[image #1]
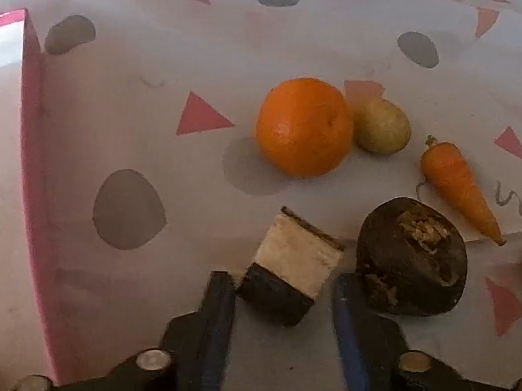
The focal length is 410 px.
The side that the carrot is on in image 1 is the right.
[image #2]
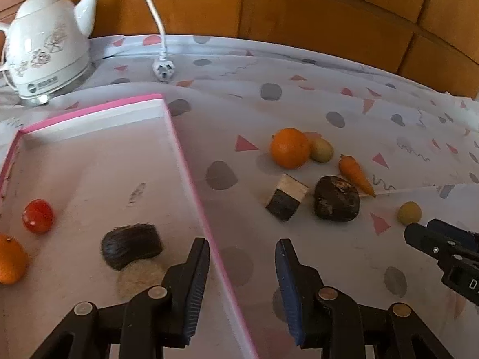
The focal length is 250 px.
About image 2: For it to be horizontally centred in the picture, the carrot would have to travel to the left.
